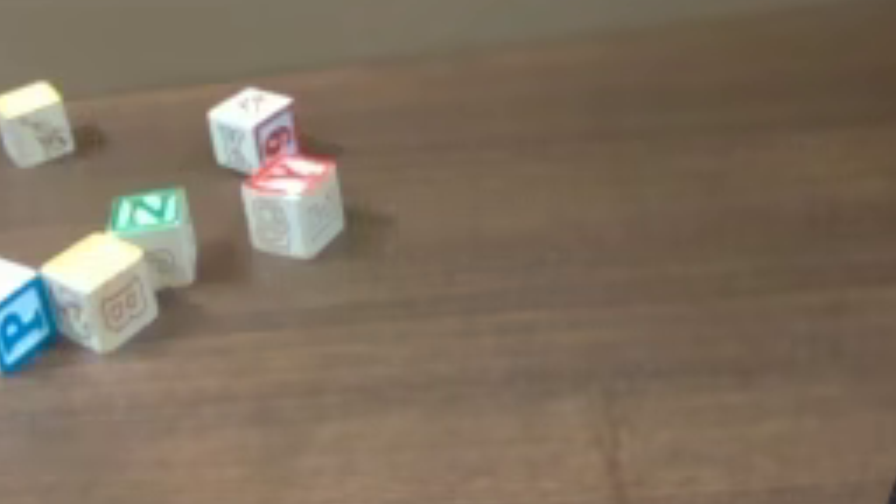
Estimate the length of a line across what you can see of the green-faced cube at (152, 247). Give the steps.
Physical size ≈ 3.5 cm
Endpoints: (152, 190), (152, 278)
Size in pixels = 278 − 190 = 88 px
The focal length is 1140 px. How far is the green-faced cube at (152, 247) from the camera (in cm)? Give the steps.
Depth = focal length × physical size ÷ size in pixels = 1140 × 3.5 ÷ 88 = 45.3 cm
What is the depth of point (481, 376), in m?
0.387
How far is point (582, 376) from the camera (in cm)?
38.0
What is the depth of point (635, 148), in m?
0.510
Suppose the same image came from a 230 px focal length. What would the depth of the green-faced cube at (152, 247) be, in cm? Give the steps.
Depth = focal length × physical size ÷ size in pixels = 230 × 3.5 ÷ 88 = 9.1 cm
